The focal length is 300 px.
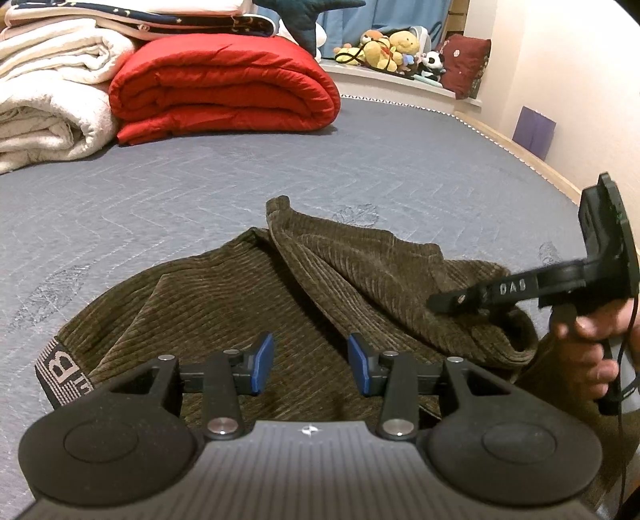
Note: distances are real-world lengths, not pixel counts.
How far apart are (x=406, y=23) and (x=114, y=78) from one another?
6.186ft

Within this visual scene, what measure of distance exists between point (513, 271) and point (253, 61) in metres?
0.646

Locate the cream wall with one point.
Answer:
(567, 60)

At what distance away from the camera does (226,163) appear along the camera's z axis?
1.762 feet

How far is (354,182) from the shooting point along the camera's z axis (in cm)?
52.3

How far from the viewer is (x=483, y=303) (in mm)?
222

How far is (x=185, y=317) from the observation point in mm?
237

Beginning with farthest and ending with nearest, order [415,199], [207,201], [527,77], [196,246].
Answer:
1. [527,77]
2. [415,199]
3. [207,201]
4. [196,246]

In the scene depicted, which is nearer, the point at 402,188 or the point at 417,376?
the point at 417,376

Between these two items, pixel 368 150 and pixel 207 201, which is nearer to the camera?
pixel 207 201

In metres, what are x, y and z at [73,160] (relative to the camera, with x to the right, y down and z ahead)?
(-0.598, -0.266, 0.528)

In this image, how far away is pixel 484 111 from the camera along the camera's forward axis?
1.271 m

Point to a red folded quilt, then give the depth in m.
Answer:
(224, 88), 0.568 m

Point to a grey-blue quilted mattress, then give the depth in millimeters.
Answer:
(208, 187), 460 millimeters

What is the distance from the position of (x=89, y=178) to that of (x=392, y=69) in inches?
54.08

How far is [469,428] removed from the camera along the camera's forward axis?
5.4 centimetres

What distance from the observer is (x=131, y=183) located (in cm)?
45.7

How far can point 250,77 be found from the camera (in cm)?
55.1

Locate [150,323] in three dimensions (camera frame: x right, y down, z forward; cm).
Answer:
(-13.5, 4.7, 21.9)

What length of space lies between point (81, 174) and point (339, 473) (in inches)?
27.79
